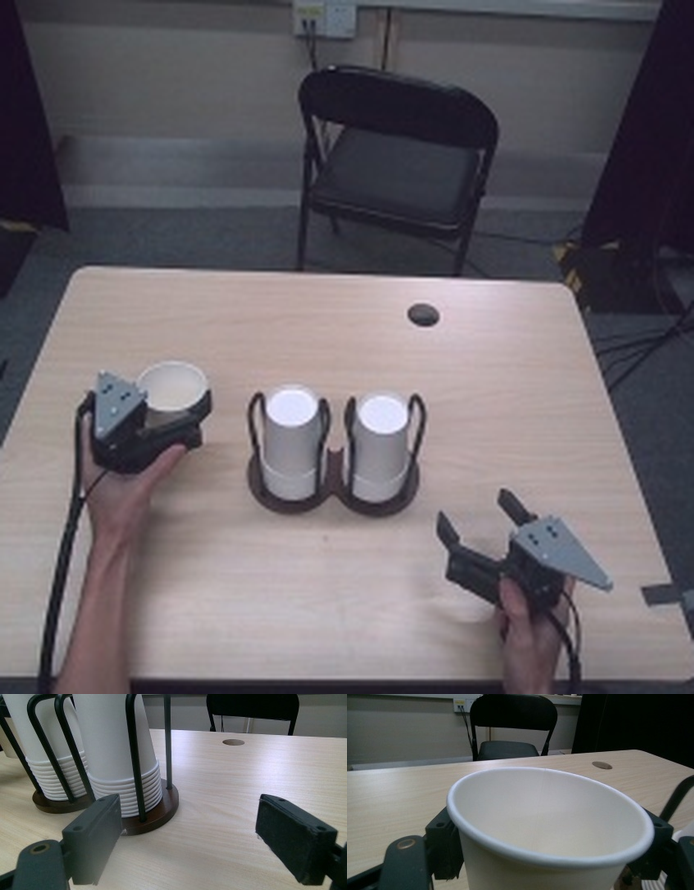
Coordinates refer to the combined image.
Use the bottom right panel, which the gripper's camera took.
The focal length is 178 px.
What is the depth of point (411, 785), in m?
0.294
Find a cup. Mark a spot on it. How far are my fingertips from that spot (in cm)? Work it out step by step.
Where the fingertips would meet: pixel (535, 803), depth: about 11.4 cm
Cup: pixel (549, 828), depth: about 10.3 cm
Forward = object depth - fingertip depth = 10.3 - 11.4 = -1.1 cm
Right of the fingertips: about 0.7 cm
Down from the fingertips: about 1.4 cm
Distance = sqrt(forward^2 + right^2 + down^2) = sqrt((-1.1)^2 + 0.7^2 + 1.4^2) = 1.9 cm
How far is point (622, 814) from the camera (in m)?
0.076
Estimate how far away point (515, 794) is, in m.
0.099
